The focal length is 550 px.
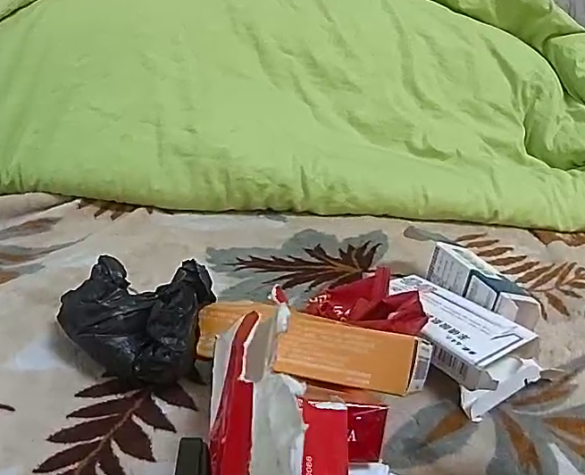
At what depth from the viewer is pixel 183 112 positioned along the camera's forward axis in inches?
19.45

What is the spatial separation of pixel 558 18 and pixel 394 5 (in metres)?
0.25

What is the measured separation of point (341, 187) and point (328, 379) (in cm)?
29.9

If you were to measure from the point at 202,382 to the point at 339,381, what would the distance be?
8.4cm

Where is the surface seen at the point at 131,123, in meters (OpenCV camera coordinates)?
(-0.143, -0.106, 0.477)

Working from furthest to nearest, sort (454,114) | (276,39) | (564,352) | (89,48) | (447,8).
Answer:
(447,8), (454,114), (276,39), (89,48), (564,352)

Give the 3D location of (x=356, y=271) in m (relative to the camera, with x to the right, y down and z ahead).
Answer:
(0.048, 0.025, 0.408)

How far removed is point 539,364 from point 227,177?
29.9 centimetres

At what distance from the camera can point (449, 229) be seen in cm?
50.7

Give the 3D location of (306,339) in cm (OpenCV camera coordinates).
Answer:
(0.6, 4.3, 23.0)

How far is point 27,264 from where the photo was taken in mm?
357

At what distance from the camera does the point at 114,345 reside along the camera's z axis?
9.57 inches

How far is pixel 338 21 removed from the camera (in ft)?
2.00

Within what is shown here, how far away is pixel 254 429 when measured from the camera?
0.278 ft

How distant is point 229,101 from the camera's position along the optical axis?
20.32 inches

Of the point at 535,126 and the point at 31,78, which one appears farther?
the point at 535,126

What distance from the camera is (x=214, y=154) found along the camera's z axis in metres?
0.48

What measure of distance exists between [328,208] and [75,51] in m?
0.29

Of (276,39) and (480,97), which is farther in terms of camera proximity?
(480,97)

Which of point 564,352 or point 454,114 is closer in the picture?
point 564,352

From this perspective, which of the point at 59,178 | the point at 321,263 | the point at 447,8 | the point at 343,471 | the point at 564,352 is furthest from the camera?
the point at 447,8

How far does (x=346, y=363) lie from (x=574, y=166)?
0.56 m

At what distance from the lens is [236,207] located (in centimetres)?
48.8
